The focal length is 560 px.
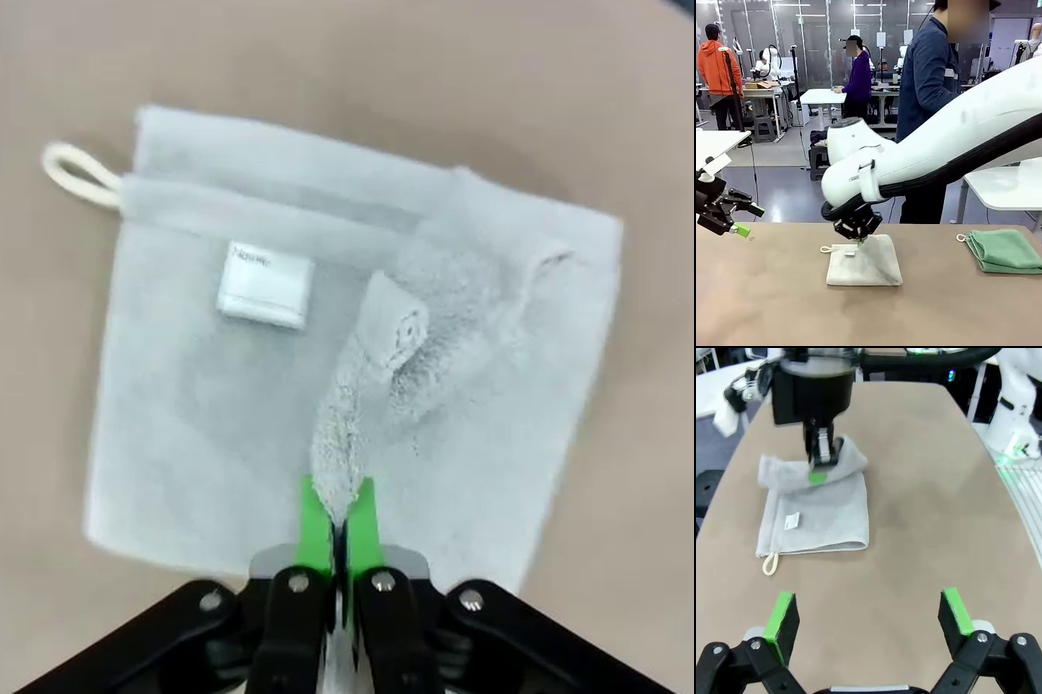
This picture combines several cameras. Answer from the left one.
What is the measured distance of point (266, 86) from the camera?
7.48 inches

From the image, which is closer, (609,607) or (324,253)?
(324,253)

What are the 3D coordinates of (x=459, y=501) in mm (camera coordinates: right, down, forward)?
(49, 66, 230)

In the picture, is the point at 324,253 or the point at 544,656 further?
the point at 324,253

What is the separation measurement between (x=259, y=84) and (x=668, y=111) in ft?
0.60

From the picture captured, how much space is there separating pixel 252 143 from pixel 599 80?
15.0 centimetres

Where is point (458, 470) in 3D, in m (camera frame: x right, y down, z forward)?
(0.047, 0.052, 0.227)

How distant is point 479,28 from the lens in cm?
19.4

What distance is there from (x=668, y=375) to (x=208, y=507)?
0.23 metres

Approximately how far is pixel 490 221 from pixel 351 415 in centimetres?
10.1

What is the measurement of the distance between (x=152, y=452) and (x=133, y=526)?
0.131 feet

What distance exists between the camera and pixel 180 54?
18.2 centimetres

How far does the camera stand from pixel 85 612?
23.8 centimetres

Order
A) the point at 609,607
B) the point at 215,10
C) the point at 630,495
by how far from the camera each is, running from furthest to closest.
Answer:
the point at 609,607
the point at 630,495
the point at 215,10

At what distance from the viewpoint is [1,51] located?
168 millimetres

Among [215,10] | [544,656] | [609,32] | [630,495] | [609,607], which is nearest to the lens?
[544,656]

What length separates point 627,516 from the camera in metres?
0.27

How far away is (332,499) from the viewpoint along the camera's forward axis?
0.429 feet

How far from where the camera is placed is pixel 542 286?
0.656ft

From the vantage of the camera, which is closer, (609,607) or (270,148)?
(270,148)

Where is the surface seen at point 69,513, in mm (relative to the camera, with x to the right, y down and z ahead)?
(-125, 75, 222)

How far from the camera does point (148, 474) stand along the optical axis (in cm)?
22.2
